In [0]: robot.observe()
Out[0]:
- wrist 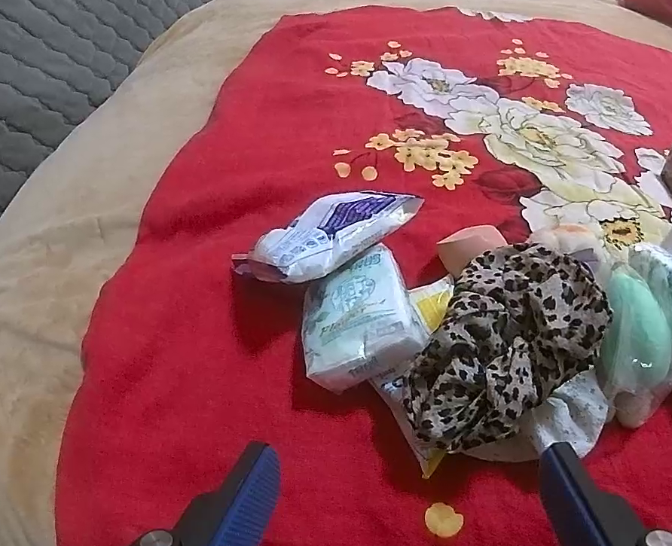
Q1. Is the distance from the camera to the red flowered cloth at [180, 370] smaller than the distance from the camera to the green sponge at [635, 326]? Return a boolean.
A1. false

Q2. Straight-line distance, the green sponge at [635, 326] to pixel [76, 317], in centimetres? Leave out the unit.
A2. 34

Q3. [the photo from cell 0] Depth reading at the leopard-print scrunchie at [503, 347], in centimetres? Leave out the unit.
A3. 19

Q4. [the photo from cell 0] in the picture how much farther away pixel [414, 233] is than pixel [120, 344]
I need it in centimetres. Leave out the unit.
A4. 6

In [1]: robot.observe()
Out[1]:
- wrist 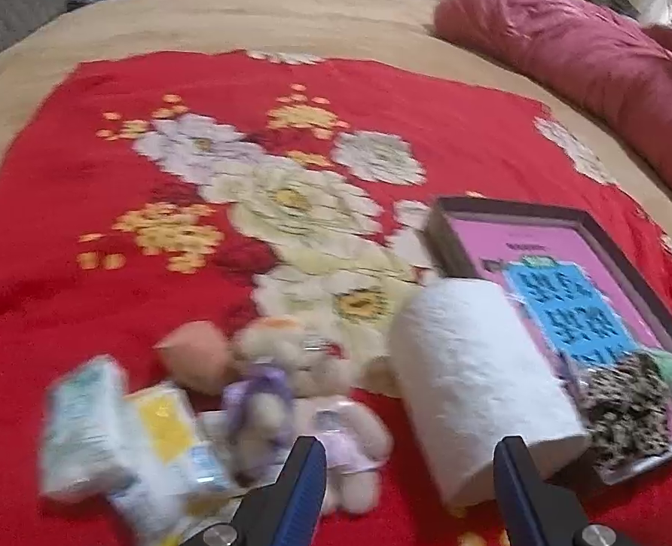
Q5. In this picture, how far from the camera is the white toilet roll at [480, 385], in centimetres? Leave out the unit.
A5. 24

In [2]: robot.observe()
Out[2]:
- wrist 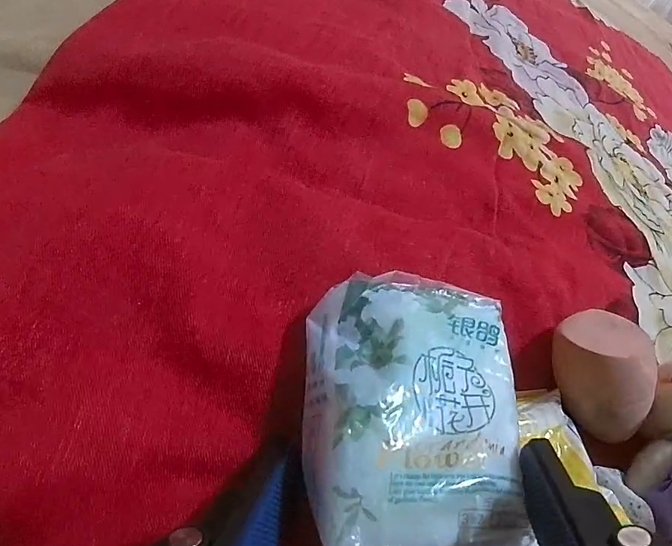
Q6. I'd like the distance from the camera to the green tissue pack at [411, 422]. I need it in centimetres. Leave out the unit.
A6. 10

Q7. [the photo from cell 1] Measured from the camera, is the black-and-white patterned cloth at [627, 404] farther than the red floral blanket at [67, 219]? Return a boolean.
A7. false

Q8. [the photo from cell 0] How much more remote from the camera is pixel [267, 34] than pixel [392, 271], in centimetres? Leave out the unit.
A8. 37

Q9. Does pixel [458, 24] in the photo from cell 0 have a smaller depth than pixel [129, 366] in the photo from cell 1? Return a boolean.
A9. false

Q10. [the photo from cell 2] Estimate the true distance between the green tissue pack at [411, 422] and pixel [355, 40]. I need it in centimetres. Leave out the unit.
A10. 20

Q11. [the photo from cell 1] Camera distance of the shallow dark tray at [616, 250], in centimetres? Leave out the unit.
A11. 46

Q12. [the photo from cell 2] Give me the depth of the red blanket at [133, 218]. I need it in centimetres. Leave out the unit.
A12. 13

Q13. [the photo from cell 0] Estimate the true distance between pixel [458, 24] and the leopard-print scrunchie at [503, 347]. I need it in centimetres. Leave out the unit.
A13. 61

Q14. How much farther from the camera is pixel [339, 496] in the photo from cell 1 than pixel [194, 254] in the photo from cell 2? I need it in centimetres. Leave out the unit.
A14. 11

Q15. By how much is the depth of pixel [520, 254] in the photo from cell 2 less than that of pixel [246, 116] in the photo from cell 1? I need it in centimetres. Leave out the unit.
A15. 38

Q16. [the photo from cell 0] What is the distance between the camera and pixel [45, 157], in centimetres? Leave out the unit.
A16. 49

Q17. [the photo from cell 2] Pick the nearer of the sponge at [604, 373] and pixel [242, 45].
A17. sponge at [604, 373]

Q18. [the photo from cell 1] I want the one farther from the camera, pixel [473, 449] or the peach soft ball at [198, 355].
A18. peach soft ball at [198, 355]

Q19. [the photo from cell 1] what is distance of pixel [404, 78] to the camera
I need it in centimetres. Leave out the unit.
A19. 74

